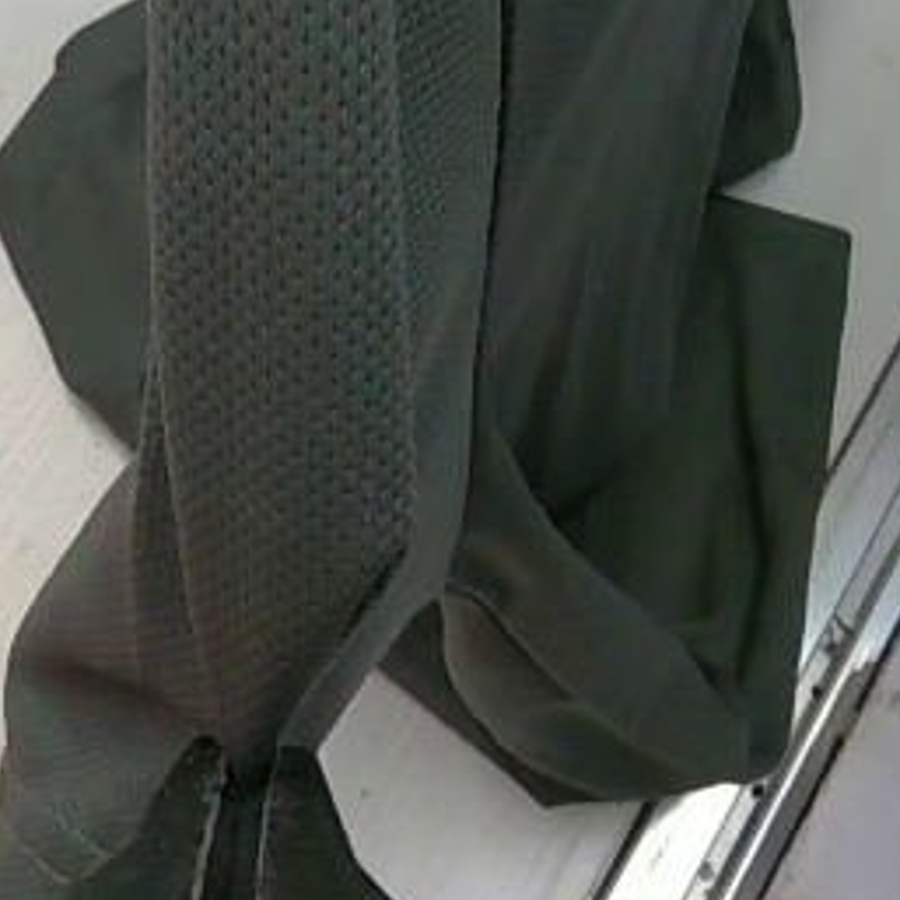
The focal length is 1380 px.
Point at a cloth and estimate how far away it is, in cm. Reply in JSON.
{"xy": [369, 229], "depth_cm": 11.0}
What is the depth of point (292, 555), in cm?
12.6
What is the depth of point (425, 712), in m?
0.408
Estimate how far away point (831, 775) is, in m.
0.403
